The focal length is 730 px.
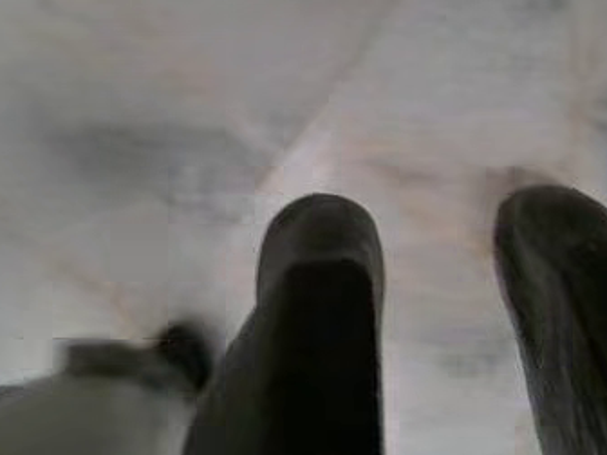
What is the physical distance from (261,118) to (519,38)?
0.259 m

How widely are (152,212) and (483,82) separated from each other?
33.0cm

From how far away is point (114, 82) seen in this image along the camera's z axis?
0.658 meters

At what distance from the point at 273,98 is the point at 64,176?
7.84 inches

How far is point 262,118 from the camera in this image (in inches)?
26.27

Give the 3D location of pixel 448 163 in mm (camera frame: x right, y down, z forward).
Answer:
(138, -60, 680)

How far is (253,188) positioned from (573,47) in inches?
13.25

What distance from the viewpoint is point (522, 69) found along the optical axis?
681 millimetres

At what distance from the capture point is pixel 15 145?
65.4 cm

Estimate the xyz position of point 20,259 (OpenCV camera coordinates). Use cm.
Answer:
(-24.7, 2.7, 65.6)

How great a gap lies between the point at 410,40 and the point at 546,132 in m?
0.158

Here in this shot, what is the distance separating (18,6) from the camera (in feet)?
2.146

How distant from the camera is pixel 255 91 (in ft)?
2.186

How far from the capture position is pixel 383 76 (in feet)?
2.210

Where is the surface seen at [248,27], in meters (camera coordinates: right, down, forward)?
(-0.050, -0.183, 0.665)

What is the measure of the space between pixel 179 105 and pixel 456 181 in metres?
0.265

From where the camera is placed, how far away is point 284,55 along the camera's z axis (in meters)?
0.667

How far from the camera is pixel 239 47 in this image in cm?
66.4
